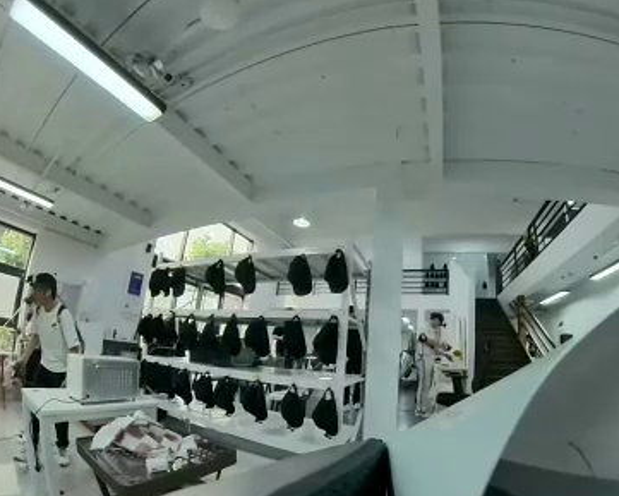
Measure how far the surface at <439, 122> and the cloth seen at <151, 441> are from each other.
Best guess: 2435 mm.

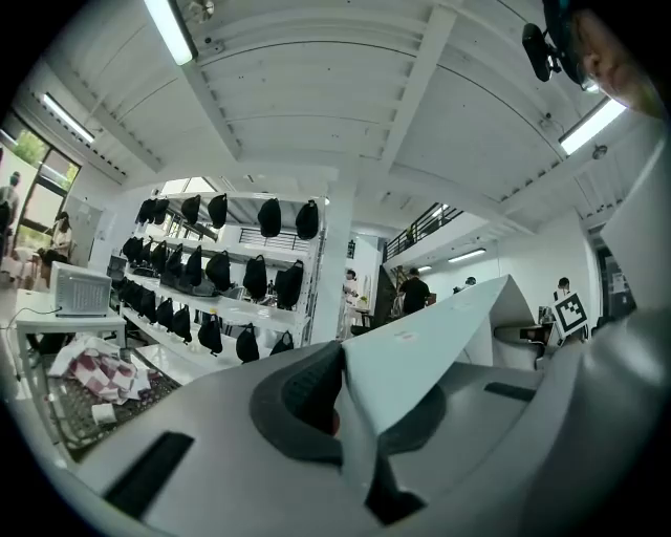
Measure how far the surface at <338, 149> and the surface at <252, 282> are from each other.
Best guess: 1719 mm.

